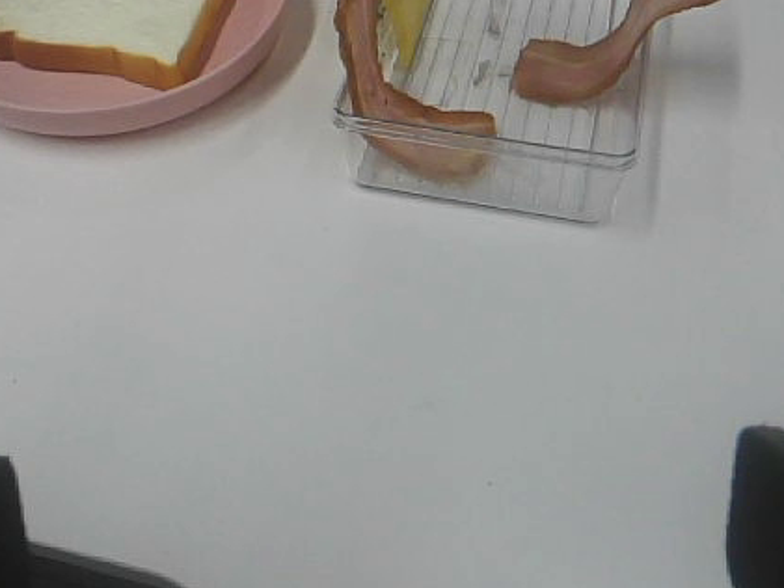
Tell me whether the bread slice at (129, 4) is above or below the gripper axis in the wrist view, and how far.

It's 2.5 centimetres up.

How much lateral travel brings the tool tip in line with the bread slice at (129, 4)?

For the bread slice at (129, 4): 11.3 centimetres left.

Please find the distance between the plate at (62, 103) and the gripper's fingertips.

Looks like 39.9 centimetres.

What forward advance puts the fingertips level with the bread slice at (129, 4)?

40.1 centimetres from the fingertips.

